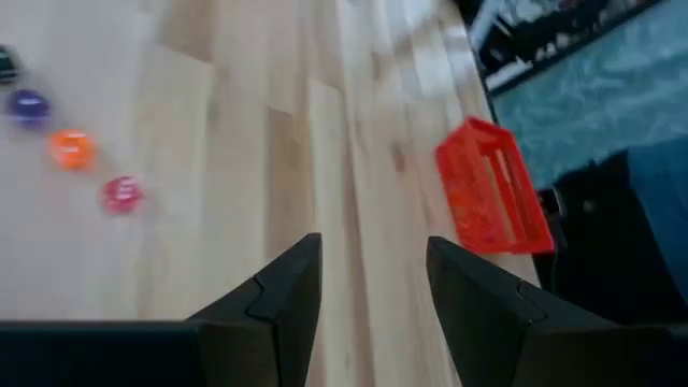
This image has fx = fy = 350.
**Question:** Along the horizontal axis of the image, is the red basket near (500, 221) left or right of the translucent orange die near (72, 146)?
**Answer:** right

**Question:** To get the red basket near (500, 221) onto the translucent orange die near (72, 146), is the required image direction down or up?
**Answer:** up

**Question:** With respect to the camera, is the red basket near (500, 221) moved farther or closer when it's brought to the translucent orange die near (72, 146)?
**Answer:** closer

